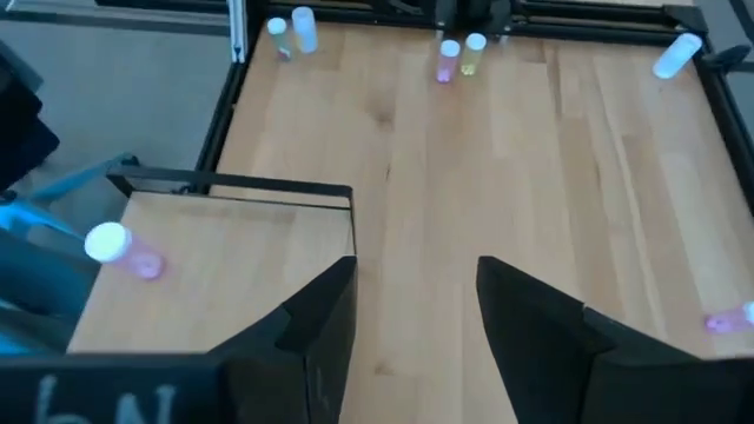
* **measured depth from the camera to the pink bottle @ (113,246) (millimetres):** 250
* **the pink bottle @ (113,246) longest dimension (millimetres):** 62
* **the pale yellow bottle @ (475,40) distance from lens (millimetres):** 546
